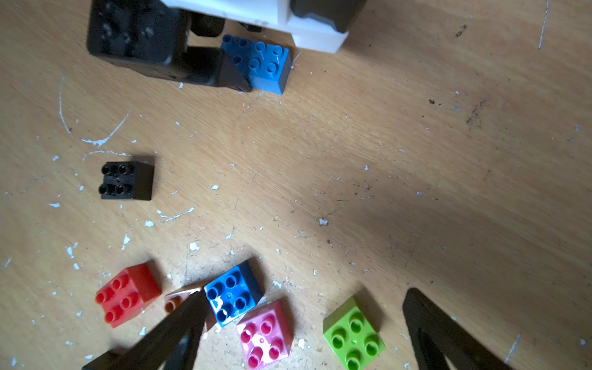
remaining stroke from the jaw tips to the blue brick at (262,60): 14.5 cm.
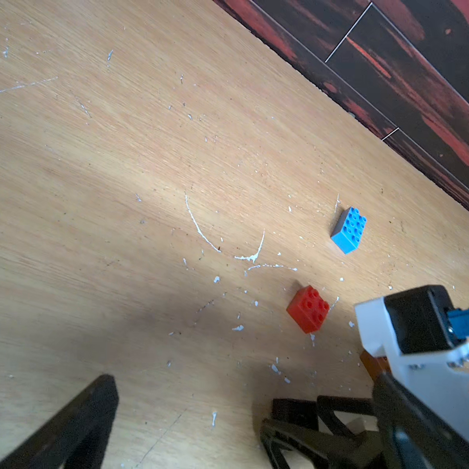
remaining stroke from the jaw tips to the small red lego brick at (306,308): 14.1 cm.
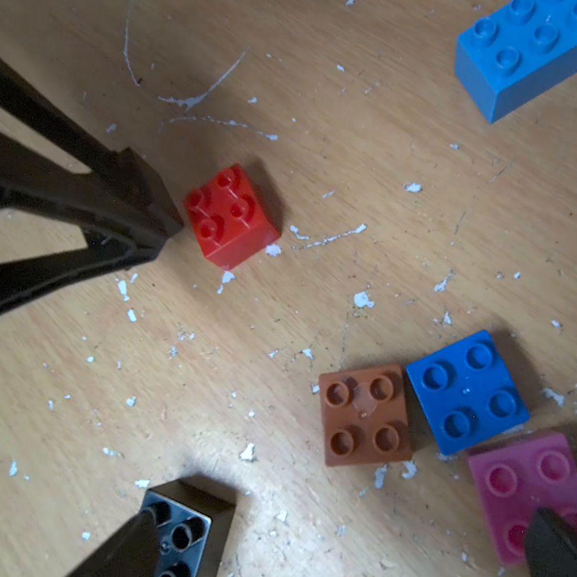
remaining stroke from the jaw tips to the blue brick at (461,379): 4.9 cm.
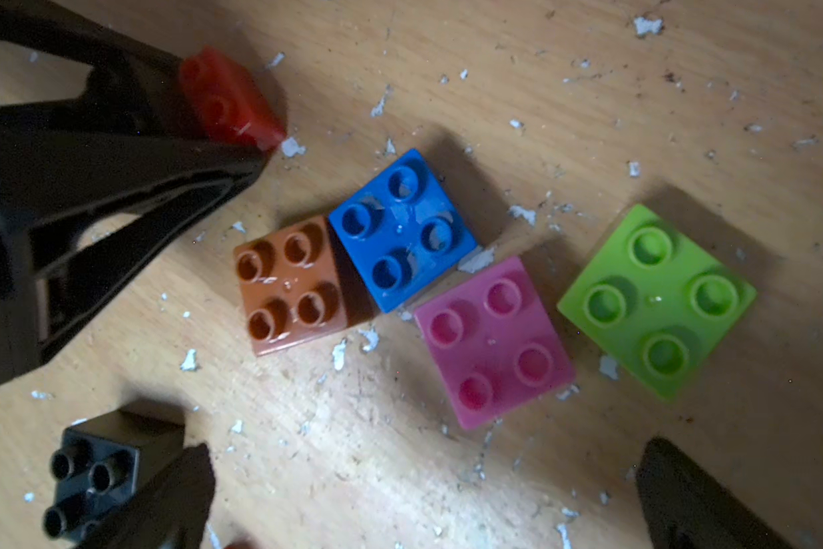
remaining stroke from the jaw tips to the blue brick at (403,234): 4.4 cm.
